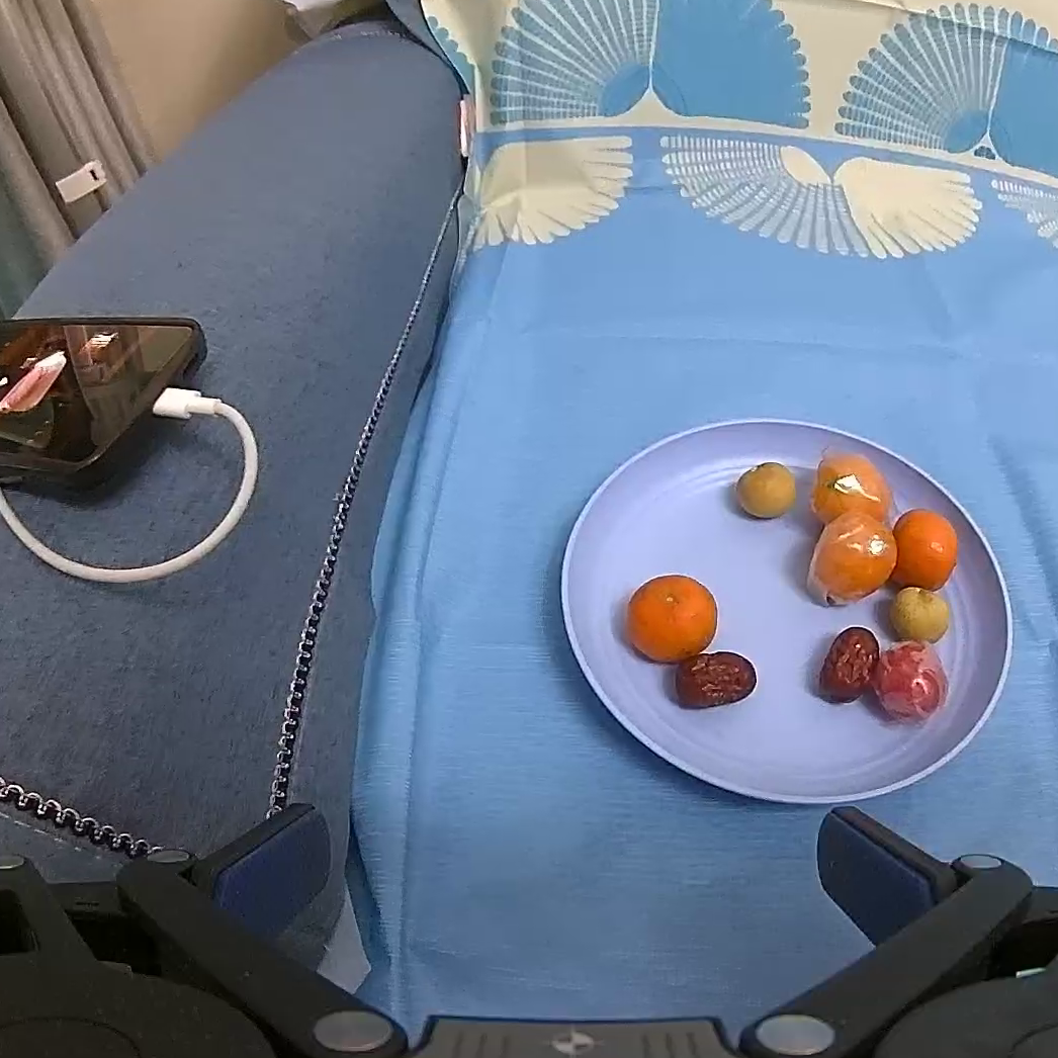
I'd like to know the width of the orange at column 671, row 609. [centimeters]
3.7 centimeters.

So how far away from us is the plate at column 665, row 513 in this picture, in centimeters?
35.1 centimeters.

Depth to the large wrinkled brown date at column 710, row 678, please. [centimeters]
29.2 centimeters.

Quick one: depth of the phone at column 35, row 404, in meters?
0.200 meters.

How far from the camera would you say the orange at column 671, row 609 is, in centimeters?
30.1 centimeters.

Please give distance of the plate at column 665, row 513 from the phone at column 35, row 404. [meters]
0.273 meters.

